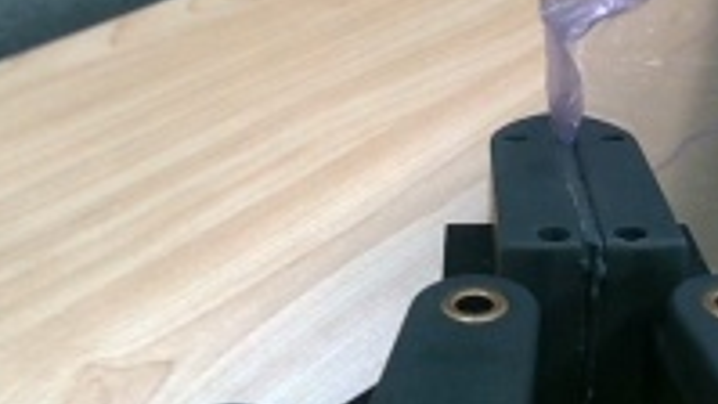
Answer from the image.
Prompt: How far away does the spot at (423,355) sit from the point where this was shot?
[A] 0.65 m
[B] 0.15 m
[C] 0.31 m
[D] 0.07 m
Response: [D]

Prompt: The spot at (398,66) is less than 0.2 m from camera, true?
[A] No
[B] Yes
Response: [A]

Prompt: camera to the spot at (63,5) longer than camera to the spot at (272,275)?
[A] No
[B] Yes
Response: [B]

Prompt: Estimate how far from the lens the spot at (174,218) is.
[A] 0.15 m
[B] 0.31 m
Response: [B]

Prompt: How far back from the lens is the spot at (117,286)?
[A] 0.68 m
[B] 0.45 m
[C] 0.29 m
[D] 0.19 m
Response: [C]

Prompt: So how far is the spot at (398,66) from the spot at (174,218)?
[A] 0.07 m
[B] 0.13 m
Response: [B]

